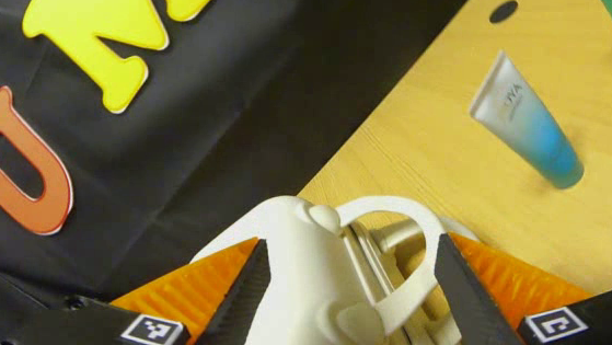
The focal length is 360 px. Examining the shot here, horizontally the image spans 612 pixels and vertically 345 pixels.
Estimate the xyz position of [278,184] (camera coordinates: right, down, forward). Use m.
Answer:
(-0.047, 0.024, 0.608)

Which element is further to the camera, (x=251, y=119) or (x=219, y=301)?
(x=251, y=119)

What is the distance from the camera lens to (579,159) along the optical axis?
0.703 feet

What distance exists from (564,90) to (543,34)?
4.83 inches

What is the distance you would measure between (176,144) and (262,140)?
0.142 meters

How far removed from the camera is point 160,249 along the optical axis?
2.122 ft

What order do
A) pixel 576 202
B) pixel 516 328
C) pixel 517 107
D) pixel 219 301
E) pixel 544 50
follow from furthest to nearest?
pixel 544 50 > pixel 576 202 > pixel 517 107 > pixel 219 301 > pixel 516 328

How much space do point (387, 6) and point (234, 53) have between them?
253mm

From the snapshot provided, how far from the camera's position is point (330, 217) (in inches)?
9.69

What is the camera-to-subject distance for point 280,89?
0.531m

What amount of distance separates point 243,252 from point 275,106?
432mm

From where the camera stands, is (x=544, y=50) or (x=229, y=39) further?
(x=229, y=39)

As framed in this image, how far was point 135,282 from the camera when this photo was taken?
2.249 feet

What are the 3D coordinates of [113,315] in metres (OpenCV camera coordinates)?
(-0.053, 0.047, 0.078)

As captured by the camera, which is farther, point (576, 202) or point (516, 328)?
point (576, 202)

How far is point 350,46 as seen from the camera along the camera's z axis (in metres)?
0.513

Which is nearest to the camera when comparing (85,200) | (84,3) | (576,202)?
(576,202)

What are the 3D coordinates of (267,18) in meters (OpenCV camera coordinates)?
(-0.064, -0.253, 0.477)

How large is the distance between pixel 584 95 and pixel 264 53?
0.430m

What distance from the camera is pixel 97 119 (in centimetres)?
52.5

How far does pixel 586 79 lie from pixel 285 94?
417mm

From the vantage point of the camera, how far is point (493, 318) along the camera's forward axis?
0.081m

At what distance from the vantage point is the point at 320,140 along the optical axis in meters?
0.581
